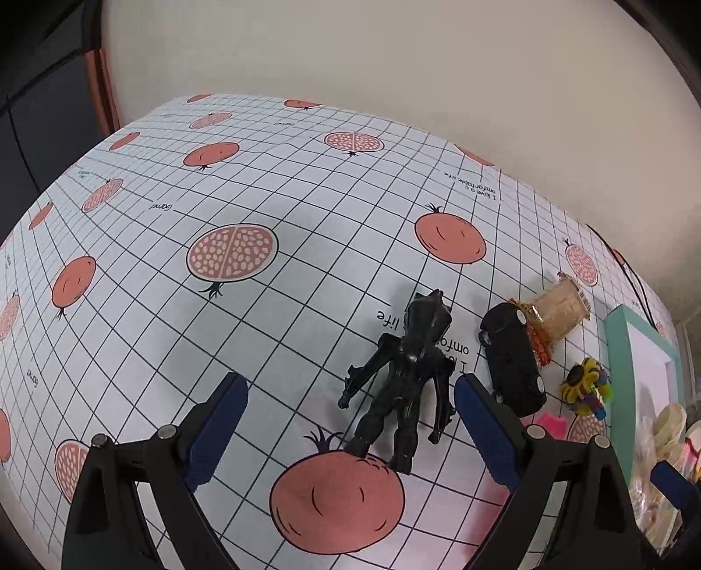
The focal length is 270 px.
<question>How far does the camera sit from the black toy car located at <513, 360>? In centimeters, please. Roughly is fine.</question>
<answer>About 14 cm.</answer>
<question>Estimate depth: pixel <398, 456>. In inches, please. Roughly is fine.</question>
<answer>About 4 in.</answer>
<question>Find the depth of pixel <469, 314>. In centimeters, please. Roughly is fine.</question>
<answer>About 18 cm.</answer>
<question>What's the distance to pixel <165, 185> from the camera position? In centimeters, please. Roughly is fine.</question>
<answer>About 22 cm.</answer>
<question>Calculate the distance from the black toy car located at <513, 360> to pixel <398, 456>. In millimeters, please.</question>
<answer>About 89 mm.</answer>
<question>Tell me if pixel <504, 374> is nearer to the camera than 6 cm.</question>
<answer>No.</answer>
